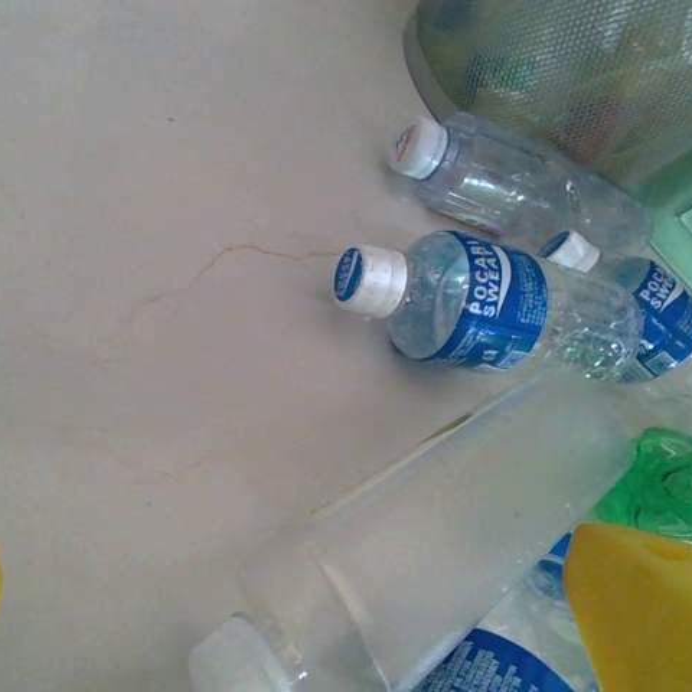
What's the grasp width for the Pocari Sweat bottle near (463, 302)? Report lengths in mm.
Just about 56 millimeters.
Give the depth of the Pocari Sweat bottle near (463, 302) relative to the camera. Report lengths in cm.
23.9 centimeters from the camera.
